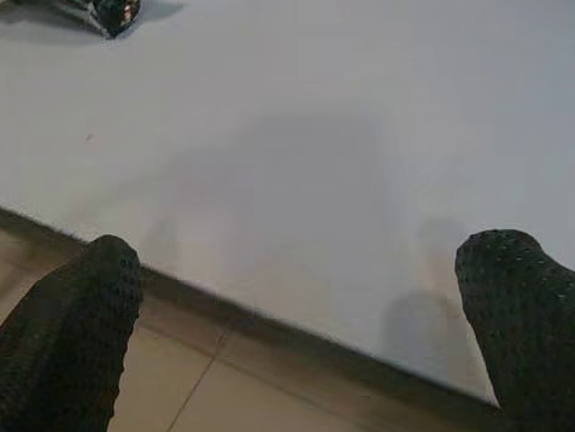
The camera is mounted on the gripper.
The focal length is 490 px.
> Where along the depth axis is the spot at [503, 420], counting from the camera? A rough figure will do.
The camera is 99 mm from the spot at [503, 420].
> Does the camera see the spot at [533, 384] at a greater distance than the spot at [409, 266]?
no
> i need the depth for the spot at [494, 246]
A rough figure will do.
That's 90 mm.
